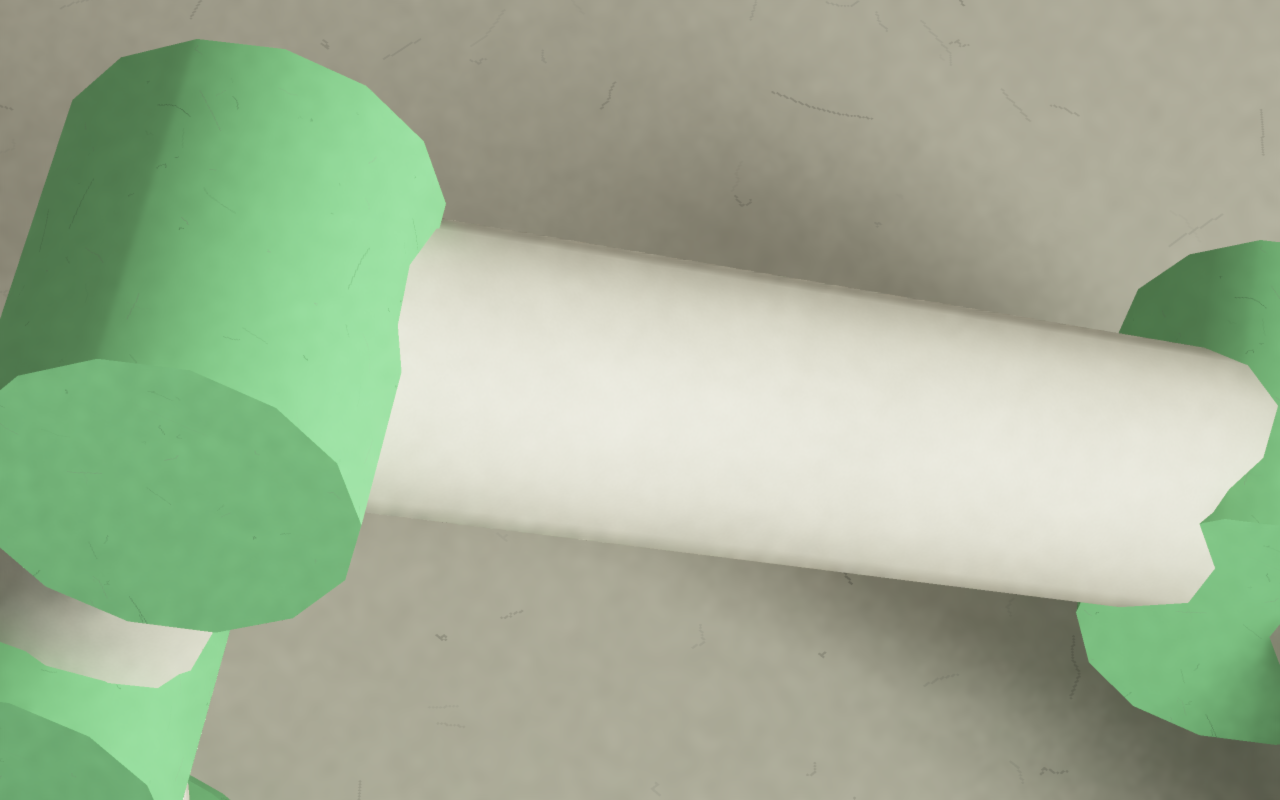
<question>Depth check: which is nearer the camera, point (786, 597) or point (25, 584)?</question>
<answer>Point (25, 584)</answer>
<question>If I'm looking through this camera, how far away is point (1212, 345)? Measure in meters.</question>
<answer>1.47 metres</answer>
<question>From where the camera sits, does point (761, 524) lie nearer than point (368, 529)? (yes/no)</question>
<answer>Yes</answer>
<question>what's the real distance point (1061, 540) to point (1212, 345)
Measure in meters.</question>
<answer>0.10 metres</answer>
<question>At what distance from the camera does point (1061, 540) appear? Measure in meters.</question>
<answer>1.40 metres</answer>
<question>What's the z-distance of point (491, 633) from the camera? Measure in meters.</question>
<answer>1.57 metres</answer>
